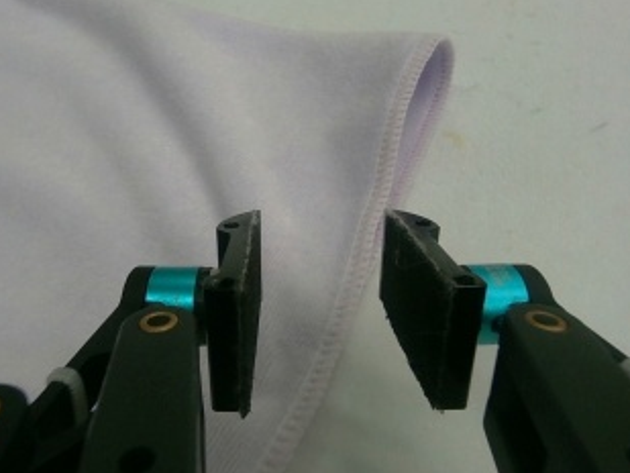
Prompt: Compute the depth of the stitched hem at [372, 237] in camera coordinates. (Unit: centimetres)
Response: approximately 12.9 centimetres

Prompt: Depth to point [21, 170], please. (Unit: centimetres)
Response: approximately 17.7 centimetres

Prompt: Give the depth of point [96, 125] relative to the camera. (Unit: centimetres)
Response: approximately 18.6 centimetres

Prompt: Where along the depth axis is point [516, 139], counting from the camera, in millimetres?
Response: approximately 178 millimetres

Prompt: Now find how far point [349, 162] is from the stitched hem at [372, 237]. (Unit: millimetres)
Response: approximately 38 millimetres

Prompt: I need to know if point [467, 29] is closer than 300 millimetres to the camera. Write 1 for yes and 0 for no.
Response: 1

